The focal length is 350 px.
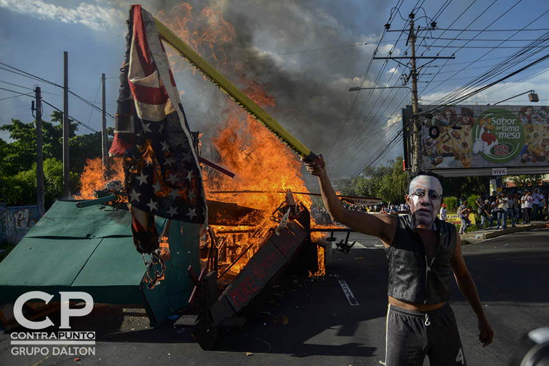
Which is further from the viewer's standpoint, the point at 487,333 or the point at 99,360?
the point at 99,360

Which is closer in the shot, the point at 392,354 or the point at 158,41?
the point at 392,354

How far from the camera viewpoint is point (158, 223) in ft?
18.8

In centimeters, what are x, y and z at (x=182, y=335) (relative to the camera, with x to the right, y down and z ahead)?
(-140, 231, 525)

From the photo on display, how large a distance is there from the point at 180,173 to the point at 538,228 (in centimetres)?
2113

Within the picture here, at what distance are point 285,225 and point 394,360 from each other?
502 cm

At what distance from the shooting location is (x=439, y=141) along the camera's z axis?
2655cm

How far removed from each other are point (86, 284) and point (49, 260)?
3.35 feet

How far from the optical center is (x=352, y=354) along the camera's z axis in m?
4.50

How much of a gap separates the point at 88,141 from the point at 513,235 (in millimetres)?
34152

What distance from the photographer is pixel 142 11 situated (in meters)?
2.75

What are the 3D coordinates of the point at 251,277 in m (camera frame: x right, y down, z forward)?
(-0.39, 1.56, 5.72)

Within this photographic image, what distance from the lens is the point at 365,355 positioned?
4.44 m

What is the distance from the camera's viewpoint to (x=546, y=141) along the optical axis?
1091 inches

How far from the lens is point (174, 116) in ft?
9.32

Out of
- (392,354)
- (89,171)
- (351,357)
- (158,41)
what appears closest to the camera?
(392,354)

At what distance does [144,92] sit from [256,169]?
687 cm

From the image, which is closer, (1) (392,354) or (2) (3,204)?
(1) (392,354)

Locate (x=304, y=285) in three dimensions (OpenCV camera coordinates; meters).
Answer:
(0.70, 2.43, 8.23)

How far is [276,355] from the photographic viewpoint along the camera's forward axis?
14.9 feet

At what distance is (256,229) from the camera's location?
25.3 ft

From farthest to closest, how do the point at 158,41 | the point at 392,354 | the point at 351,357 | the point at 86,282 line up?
the point at 86,282 → the point at 351,357 → the point at 158,41 → the point at 392,354

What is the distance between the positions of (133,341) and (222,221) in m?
2.97
